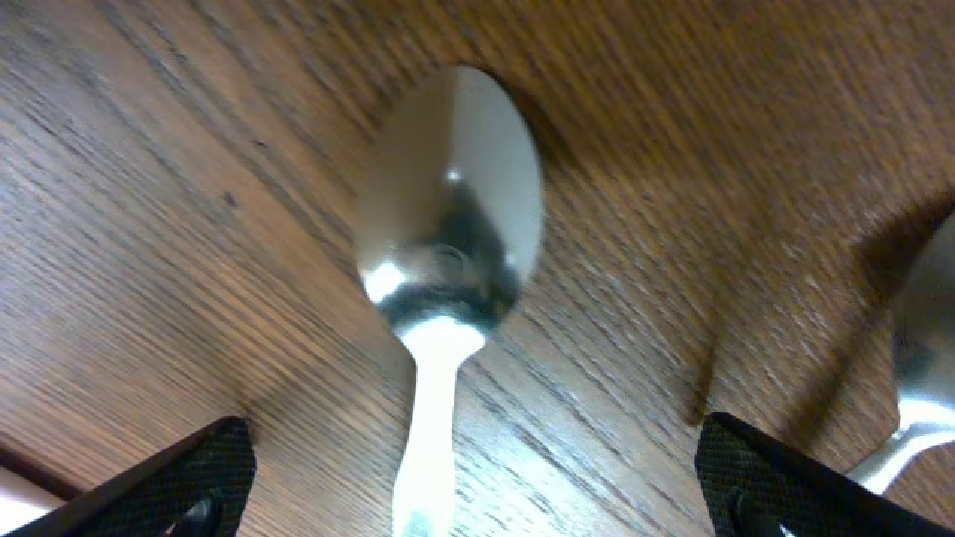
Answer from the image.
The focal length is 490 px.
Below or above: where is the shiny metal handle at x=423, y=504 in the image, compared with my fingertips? below
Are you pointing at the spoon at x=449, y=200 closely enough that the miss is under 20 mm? no
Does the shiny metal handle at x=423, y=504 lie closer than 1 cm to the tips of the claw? no
